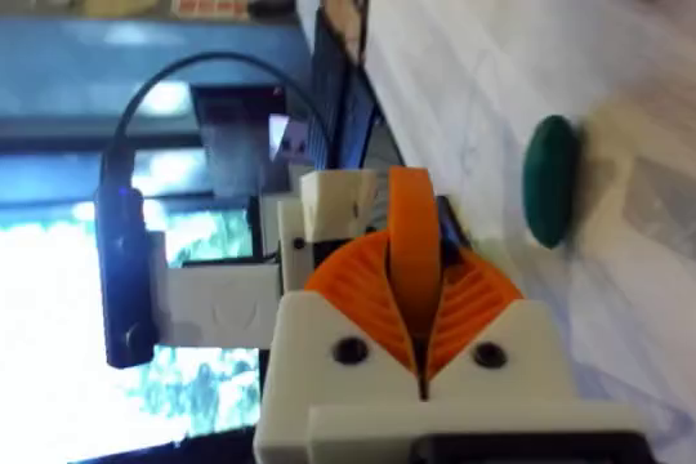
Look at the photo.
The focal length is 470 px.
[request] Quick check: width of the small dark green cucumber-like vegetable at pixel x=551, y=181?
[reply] 3.7cm
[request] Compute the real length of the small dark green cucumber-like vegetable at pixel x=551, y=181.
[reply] 8.9cm
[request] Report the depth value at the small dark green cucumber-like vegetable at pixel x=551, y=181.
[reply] 30.8cm
